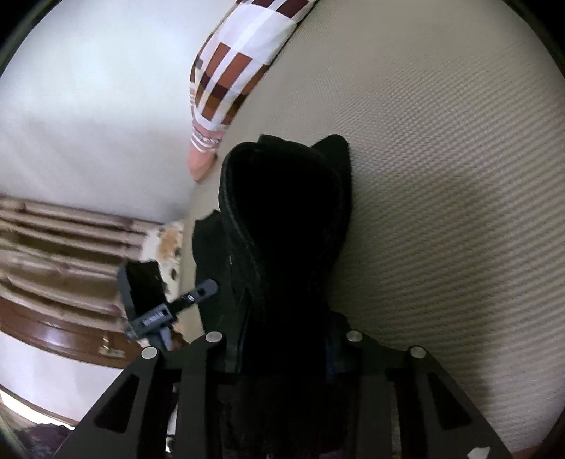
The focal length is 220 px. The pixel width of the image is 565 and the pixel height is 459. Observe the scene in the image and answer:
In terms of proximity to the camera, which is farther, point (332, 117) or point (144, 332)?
point (144, 332)

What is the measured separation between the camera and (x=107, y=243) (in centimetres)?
97.7

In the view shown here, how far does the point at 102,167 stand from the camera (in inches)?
27.39

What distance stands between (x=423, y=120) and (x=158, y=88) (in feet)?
2.29

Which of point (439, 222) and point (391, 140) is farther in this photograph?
point (391, 140)

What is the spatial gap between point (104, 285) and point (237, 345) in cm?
138.1

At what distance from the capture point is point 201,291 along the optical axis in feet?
0.76

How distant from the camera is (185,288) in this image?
629mm

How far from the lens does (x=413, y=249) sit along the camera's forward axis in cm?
8.0

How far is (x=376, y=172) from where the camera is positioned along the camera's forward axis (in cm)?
10.2

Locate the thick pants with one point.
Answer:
[283, 212]

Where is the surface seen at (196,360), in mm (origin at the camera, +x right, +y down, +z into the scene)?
(-29, 43, 62)

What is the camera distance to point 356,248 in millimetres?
108

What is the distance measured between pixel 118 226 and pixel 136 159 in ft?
1.89

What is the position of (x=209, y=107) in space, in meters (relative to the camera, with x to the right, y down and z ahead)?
(-0.146, -0.263, 0.361)

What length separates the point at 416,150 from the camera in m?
0.08

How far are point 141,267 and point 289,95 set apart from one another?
1.013ft
